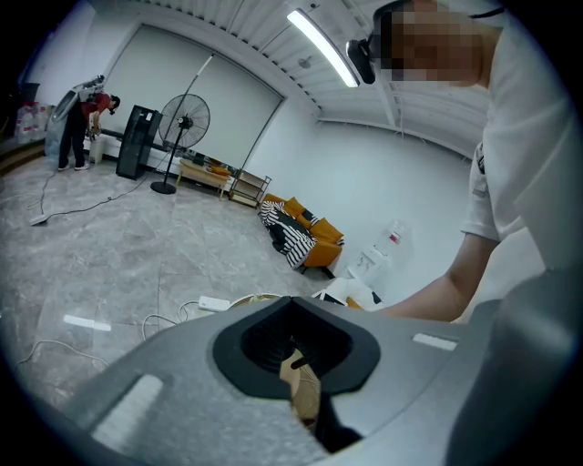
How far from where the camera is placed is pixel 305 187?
2.997m

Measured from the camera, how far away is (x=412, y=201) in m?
1.531

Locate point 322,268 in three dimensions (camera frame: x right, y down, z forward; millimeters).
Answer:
(565, 693, 2359)

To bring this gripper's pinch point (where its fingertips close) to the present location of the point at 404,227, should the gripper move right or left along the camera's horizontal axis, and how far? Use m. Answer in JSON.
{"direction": "right", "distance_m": 1.391}

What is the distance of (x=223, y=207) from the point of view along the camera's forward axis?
7.821 feet

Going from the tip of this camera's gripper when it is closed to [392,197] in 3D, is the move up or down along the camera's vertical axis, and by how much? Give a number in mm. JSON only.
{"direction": "up", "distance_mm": 522}

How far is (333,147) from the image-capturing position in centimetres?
264.4

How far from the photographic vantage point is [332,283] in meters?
1.353

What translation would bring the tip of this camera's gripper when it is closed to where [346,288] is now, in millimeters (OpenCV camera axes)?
(622, 606, 1292)

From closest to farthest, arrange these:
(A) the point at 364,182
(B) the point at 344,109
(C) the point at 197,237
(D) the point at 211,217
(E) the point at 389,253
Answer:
1. (C) the point at 197,237
2. (E) the point at 389,253
3. (D) the point at 211,217
4. (A) the point at 364,182
5. (B) the point at 344,109

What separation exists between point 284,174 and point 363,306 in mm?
3309

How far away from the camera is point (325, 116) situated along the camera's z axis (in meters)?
2.827

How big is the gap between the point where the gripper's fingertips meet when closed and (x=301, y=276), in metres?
1.849

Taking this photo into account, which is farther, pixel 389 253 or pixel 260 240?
pixel 260 240

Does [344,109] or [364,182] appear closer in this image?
[364,182]

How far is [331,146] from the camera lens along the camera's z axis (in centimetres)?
269.7

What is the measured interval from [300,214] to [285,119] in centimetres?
230.5

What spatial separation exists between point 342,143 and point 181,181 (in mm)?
3427

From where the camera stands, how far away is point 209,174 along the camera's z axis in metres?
2.168

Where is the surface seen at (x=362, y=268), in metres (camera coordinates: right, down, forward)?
(0.917, 0.508, 1.597)

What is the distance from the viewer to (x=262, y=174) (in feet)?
10.621

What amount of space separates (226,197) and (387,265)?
3.270 metres

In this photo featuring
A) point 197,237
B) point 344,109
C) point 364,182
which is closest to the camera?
point 197,237

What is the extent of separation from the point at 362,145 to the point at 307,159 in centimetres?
133.9

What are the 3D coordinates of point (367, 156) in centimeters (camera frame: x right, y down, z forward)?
(138.5, -131.9, 209.5)

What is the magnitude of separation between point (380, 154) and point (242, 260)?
8.846 ft

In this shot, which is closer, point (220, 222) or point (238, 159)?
point (220, 222)
